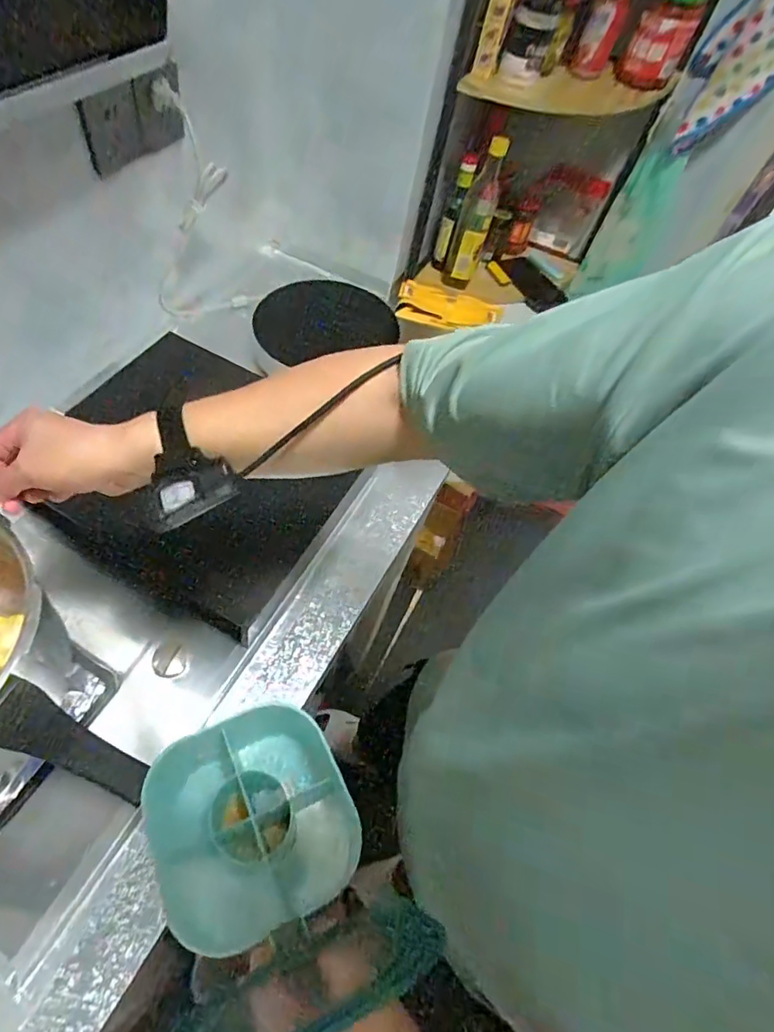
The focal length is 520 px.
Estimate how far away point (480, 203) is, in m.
0.968
